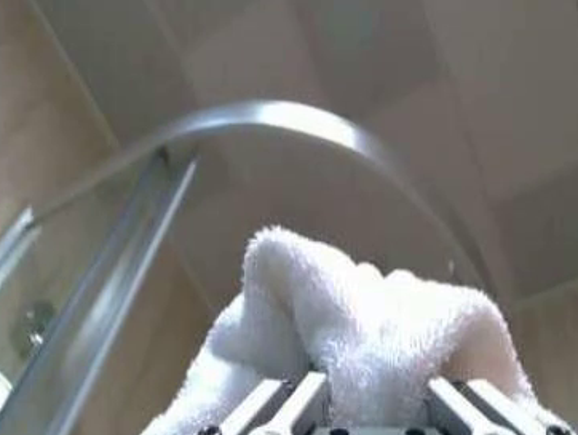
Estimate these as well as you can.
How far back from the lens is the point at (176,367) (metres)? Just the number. 1.44
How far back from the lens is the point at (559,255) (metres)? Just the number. 1.33
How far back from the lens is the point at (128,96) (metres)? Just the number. 1.37
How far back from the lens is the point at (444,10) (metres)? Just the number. 1.13
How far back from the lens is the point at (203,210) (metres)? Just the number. 1.46
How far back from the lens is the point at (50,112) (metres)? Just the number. 1.29
